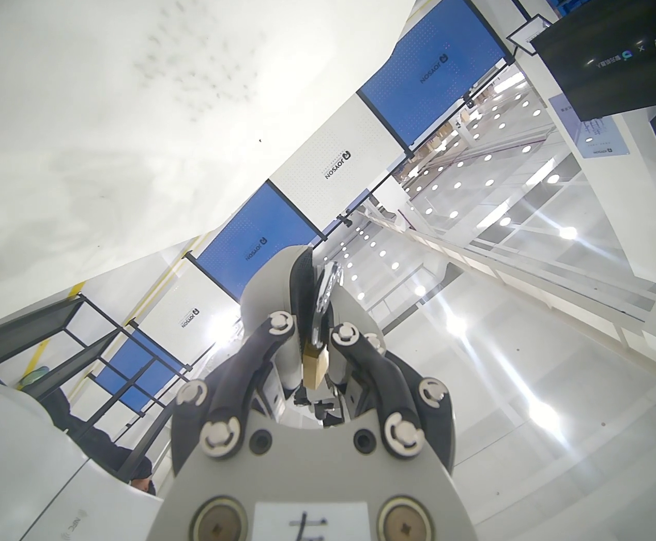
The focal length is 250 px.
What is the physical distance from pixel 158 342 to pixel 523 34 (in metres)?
6.245

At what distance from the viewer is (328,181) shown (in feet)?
10.357

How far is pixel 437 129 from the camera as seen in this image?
9.611 ft

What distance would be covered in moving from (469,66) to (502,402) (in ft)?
25.630

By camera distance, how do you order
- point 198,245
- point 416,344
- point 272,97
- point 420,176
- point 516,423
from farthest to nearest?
point 420,176 → point 416,344 → point 516,423 → point 198,245 → point 272,97

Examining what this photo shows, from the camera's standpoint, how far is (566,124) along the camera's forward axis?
2724 millimetres

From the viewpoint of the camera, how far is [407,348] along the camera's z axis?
29.148 feet

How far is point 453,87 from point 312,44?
345.1 centimetres

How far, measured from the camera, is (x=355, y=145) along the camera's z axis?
3.016m

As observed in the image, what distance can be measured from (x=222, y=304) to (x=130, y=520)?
12.760 feet

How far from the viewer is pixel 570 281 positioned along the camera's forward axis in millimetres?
6064

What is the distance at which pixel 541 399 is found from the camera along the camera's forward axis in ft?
20.013

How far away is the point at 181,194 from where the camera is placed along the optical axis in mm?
322

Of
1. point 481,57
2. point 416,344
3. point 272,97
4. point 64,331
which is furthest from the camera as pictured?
point 416,344

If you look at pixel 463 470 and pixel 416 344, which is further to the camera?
pixel 416 344

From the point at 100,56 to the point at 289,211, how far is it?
329.9 cm

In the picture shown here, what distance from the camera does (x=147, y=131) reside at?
0.176 meters

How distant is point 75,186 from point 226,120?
150mm

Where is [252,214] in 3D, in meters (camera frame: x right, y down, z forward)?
(-1.037, -0.762, 3.350)

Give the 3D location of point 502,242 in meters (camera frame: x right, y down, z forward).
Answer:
(5.413, -0.879, 7.676)

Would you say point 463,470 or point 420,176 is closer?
point 463,470

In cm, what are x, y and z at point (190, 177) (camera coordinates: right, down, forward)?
(-17.3, -11.7, 30.2)

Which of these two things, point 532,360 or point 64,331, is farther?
point 532,360
